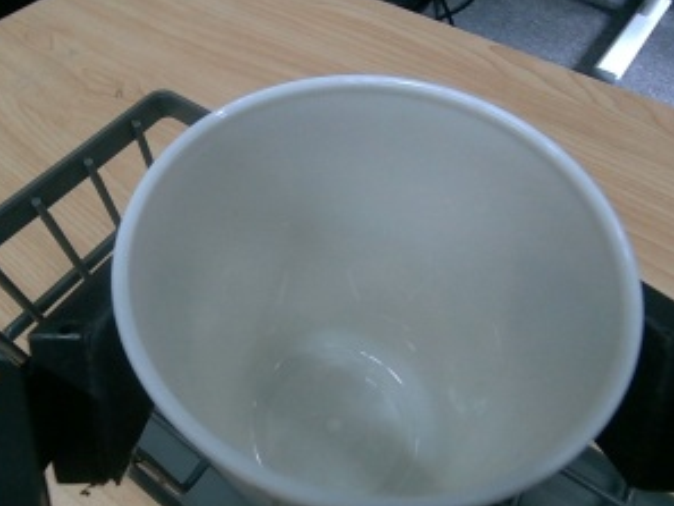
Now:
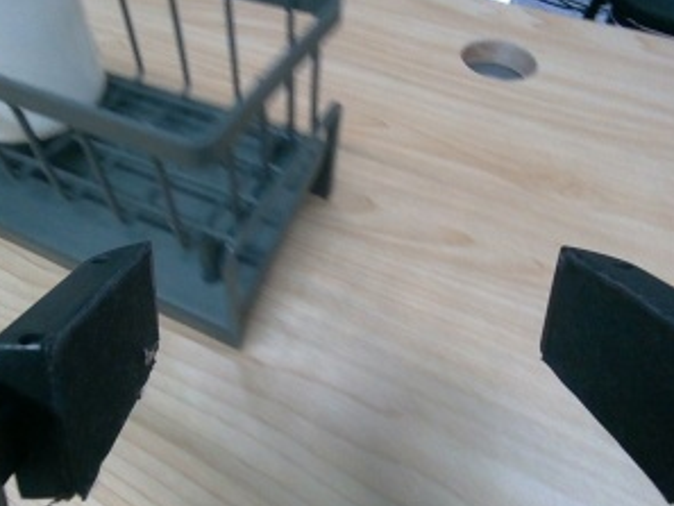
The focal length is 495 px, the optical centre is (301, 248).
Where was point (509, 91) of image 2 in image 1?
out of view
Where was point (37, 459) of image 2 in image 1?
on the gripper
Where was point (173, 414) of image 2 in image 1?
out of view
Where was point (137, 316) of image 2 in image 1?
on the gripper
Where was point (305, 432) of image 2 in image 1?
out of view
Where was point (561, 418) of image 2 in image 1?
out of view
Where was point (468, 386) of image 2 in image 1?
out of view
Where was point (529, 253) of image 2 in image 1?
out of view
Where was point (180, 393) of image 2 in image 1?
out of view
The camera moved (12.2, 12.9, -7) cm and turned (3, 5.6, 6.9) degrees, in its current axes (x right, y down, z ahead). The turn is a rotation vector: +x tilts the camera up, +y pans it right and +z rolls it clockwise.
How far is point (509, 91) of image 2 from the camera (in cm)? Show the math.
In image 1: out of view, so can't triangulate
Estimated depth ~ 31.0 cm
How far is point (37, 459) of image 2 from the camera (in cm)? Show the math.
In image 1: it moves with the camera, so can't triangulate
Estimated depth ~ 6.5 cm
